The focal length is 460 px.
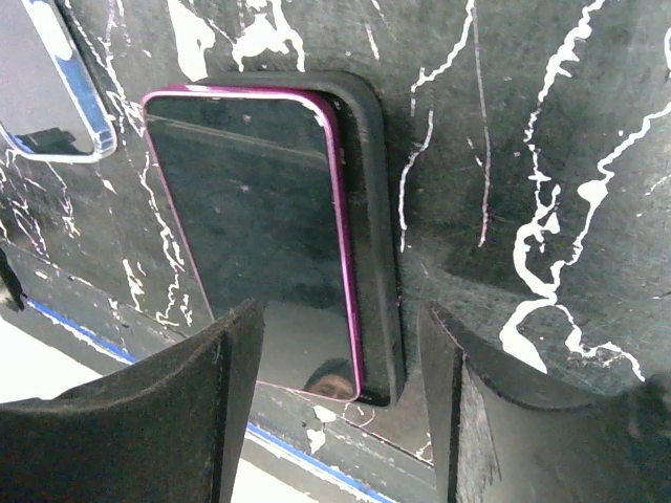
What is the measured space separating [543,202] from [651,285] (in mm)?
41

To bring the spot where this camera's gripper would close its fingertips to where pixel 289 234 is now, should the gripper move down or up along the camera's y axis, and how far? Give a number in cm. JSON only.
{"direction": "up", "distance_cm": 2.5}

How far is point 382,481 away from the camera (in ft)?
0.921

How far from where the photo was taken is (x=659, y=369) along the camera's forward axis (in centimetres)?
14.3

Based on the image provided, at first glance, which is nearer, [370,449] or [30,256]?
[370,449]

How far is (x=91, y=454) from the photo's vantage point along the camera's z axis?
5.5 centimetres

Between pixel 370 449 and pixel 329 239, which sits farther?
pixel 370 449

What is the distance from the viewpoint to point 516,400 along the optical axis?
6.4 cm

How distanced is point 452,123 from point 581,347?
9.1 centimetres

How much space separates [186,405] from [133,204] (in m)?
0.177

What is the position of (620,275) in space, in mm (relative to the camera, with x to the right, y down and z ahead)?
(87, 7, 133)

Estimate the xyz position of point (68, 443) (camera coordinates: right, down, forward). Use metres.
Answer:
(-0.029, 0.021, 0.051)

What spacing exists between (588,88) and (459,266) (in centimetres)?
7.1

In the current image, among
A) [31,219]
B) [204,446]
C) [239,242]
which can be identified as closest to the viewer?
[204,446]

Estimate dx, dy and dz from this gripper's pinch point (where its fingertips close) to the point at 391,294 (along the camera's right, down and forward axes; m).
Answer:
(0.021, -0.002, 0.028)

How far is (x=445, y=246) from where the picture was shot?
158mm

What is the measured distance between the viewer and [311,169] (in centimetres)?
14.7

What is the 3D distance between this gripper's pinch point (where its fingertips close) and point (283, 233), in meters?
0.038

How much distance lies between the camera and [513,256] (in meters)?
0.147

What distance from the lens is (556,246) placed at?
0.138 metres

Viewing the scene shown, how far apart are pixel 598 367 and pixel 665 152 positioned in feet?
0.265

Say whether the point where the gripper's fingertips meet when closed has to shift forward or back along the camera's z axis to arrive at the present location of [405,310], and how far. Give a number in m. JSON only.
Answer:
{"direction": "forward", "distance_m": 0.036}

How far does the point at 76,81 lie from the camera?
0.626 feet

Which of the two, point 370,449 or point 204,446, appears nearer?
point 204,446

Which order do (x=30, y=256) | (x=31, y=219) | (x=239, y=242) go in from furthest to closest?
1. (x=30, y=256)
2. (x=31, y=219)
3. (x=239, y=242)

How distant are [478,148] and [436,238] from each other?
3.7 centimetres

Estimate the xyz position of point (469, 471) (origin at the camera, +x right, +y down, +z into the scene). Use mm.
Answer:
(25, 40, 81)
